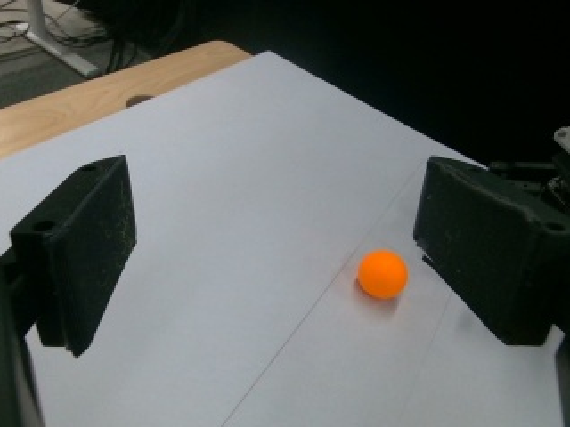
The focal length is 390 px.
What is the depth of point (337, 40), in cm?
124.8
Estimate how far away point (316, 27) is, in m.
1.300
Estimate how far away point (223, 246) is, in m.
0.339
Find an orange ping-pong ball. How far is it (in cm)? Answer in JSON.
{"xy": [383, 271], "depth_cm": 31.2}
